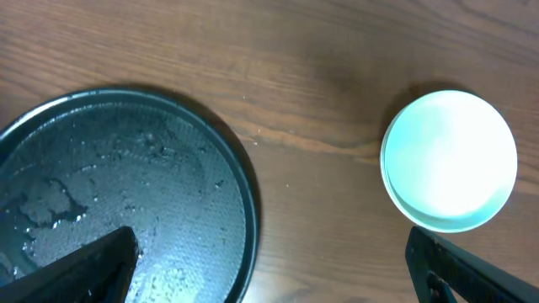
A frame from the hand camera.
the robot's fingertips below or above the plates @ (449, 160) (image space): below
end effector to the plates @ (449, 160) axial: 10.7 inches
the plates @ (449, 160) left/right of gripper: right
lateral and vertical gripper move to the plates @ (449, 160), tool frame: 10.0 inches right, then 3.9 inches down
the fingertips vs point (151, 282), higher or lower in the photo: higher
